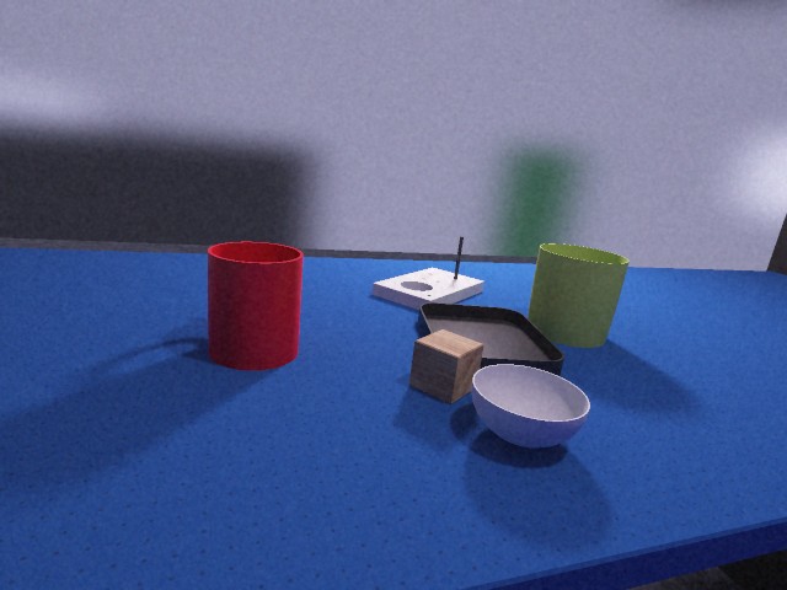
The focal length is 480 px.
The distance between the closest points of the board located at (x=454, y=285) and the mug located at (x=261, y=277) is 209 millimeters.
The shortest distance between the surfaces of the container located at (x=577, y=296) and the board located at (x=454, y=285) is 109 millimeters.
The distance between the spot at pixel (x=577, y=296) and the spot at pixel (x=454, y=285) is 208 millimeters.
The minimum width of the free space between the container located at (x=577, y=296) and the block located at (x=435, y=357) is 187 millimeters.
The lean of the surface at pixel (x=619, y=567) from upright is 0 degrees.
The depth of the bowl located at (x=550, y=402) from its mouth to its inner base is 39 millimeters.
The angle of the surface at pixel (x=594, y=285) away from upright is 1 degree.
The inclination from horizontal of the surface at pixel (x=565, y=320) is 87 degrees.
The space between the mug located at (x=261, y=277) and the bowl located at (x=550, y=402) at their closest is 179 millimeters.
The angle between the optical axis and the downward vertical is 73 degrees.
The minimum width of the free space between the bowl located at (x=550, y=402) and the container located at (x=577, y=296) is 192 millimeters.
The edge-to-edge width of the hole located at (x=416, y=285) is 50 millimeters.
